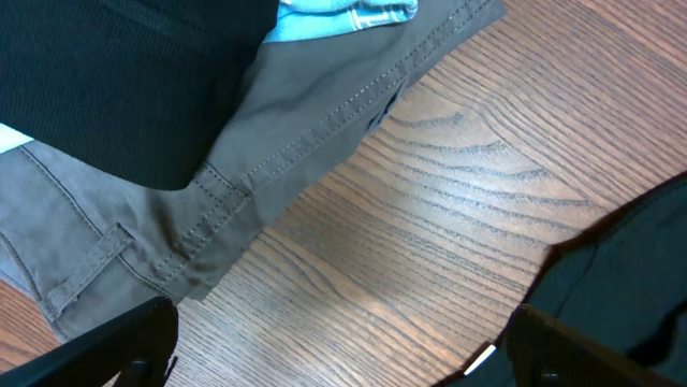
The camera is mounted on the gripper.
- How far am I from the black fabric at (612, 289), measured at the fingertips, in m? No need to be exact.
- ~0.20 m.
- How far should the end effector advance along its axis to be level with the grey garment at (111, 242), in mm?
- ~54 mm.
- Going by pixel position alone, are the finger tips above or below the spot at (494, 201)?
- Below.
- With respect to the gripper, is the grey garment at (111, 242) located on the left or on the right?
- Left.
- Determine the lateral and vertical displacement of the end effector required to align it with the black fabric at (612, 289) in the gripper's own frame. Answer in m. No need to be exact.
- Right 0.16 m, down 0.07 m.
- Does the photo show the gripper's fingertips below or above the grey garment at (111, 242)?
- Below.
